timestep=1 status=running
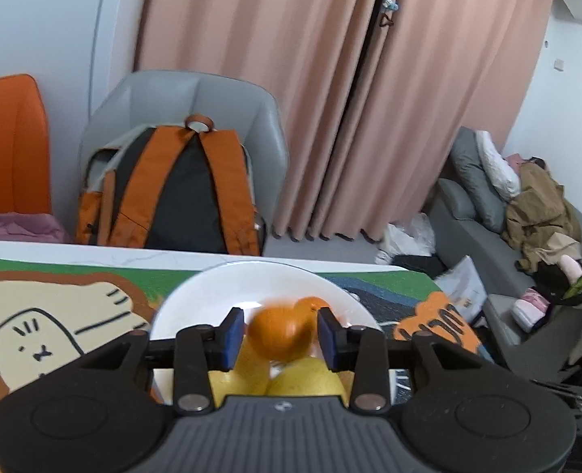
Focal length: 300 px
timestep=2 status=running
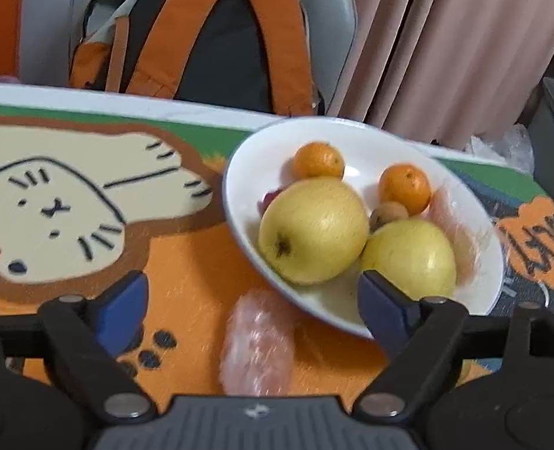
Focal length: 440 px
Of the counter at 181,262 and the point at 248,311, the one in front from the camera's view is the point at 248,311.
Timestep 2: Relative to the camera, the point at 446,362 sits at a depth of 7.9 centimetres.
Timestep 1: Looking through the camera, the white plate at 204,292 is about 26.6 centimetres away.
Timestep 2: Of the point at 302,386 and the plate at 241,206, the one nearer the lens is the point at 302,386.
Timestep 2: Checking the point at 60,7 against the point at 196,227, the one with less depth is the point at 196,227.
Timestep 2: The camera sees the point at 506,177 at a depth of 45.9 centimetres.
